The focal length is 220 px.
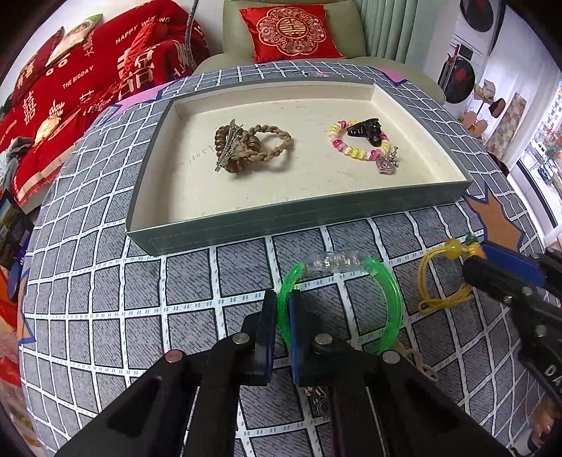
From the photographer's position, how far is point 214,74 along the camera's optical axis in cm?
33.2

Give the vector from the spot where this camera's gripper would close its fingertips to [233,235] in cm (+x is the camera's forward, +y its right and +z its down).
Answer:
(0.9, -3.2, -3.8)

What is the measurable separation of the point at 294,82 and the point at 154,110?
0.745 ft

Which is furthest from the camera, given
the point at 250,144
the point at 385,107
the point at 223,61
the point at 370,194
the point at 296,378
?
the point at 223,61

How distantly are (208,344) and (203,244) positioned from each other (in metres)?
0.066

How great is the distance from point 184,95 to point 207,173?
0.471 ft

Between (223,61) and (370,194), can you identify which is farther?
(223,61)

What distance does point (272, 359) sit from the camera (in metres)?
0.075

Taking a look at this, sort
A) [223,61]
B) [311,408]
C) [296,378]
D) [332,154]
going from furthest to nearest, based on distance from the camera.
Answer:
[223,61] > [332,154] > [311,408] > [296,378]

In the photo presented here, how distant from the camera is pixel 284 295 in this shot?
0.123 meters

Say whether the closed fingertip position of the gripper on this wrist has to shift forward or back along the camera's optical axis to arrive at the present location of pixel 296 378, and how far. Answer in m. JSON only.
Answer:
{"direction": "back", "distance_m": 0.063}

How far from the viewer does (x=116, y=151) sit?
212 millimetres

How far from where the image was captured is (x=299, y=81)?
229 millimetres

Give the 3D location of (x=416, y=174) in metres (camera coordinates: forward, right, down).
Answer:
(0.184, 0.135, -0.067)

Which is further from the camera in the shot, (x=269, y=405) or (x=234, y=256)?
(x=234, y=256)

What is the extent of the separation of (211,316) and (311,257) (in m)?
0.074

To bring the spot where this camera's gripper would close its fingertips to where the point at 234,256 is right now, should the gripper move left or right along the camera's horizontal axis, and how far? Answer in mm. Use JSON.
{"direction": "left", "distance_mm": 32}

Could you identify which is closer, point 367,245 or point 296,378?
point 296,378

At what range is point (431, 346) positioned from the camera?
0.361 feet

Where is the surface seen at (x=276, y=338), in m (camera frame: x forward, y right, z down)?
(0.118, -0.004, 0.057)

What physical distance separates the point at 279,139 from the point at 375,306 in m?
0.172

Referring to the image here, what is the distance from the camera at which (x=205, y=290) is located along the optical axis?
0.130 meters

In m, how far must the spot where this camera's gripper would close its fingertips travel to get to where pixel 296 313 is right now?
0.033

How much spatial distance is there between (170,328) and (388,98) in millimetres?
350

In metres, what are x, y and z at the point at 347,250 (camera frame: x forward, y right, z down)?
(0.144, 0.044, 0.007)

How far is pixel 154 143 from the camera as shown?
0.163 m

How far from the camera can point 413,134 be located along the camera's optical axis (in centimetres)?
20.7
